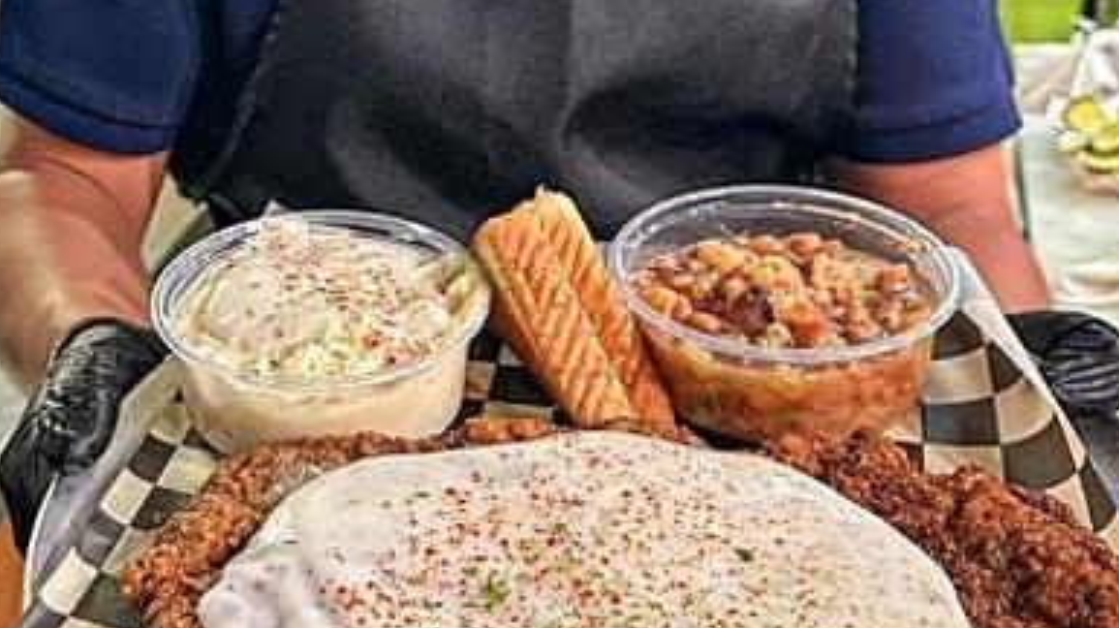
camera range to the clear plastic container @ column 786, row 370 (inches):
36.1
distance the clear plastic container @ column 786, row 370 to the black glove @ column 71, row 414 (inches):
10.1
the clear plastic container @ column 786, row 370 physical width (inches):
4.8
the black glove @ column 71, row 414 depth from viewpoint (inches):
34.3
